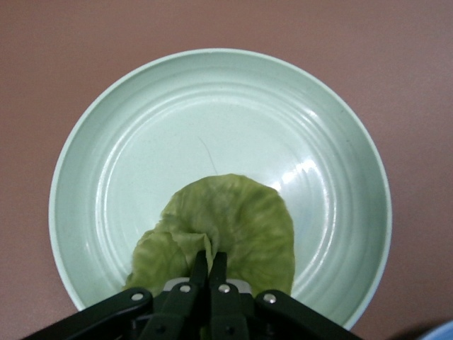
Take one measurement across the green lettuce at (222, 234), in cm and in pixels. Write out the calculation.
True size ≈ 9.0 cm
Endpoints: (144, 233), (294, 235)
Size in the image = sqrt((294 - 144)^2 + (235 - 233)^2) = 150 px
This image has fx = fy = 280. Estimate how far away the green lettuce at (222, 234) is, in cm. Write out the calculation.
Distance = focal length * true size / size in the image = 280 * 9.0 / 150 = 16.8 cm
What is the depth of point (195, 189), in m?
0.167
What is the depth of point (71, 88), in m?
0.203
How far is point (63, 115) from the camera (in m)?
0.195
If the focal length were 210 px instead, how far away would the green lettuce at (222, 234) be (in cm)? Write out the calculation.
Distance = focal length * true size / size in the image = 210 * 9.0 / 150 = 12.6 cm
